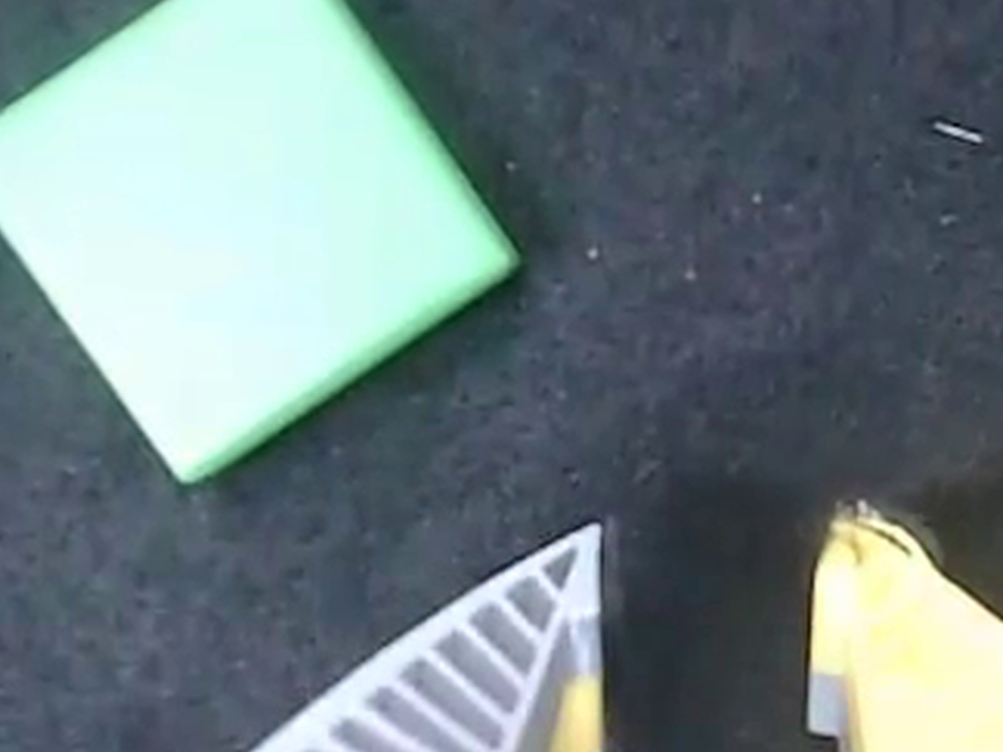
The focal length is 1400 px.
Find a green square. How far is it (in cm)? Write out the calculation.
Pixel: (230, 202)
Edges: (115, 35), (352, 379)
Apparent size = sqrt((352 - 115)^2 + (379 - 35)^2) = 418 px
True size ≈ 3.5 cm
Distance = focal length * true size / apparent size = 1400 * 3.5 / 418 = 11.7 cm
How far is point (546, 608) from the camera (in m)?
0.113
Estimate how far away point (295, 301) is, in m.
0.119
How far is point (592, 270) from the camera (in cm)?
13.2
